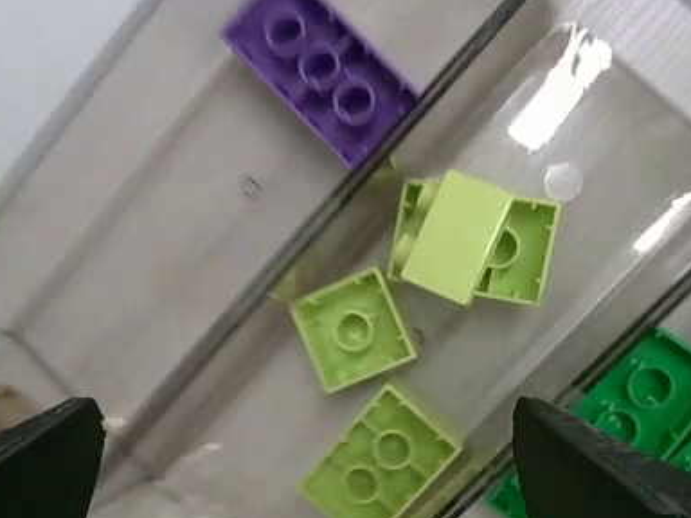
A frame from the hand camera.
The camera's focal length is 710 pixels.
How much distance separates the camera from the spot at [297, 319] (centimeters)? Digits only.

22.7

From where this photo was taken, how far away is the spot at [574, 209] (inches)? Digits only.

9.3

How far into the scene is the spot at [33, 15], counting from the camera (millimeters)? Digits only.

274

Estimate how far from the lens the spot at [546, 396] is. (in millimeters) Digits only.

235

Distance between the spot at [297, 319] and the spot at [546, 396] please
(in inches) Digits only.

3.4

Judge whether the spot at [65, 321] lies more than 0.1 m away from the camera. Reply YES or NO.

YES

